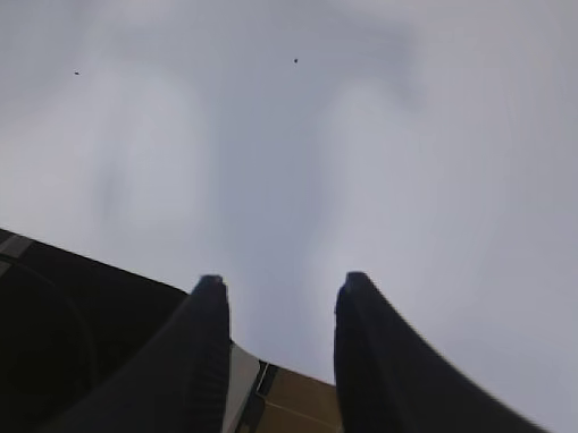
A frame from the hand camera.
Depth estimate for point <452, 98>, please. From the lens, point <452, 98> is about 31.9 centimeters away.
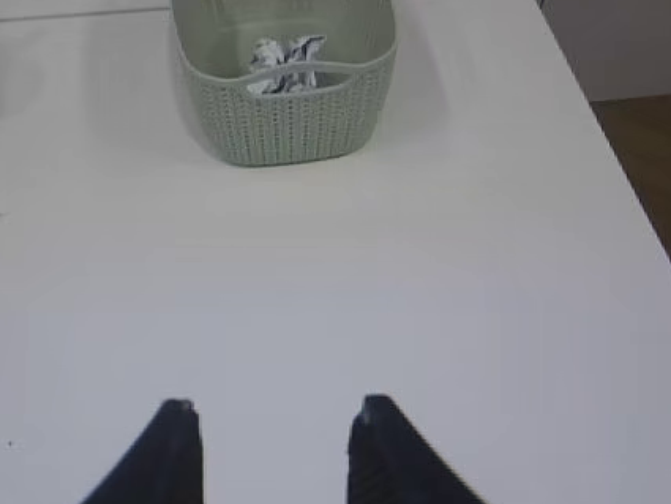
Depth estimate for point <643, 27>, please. From the lens, point <643, 27> is about 158.3 centimeters away.
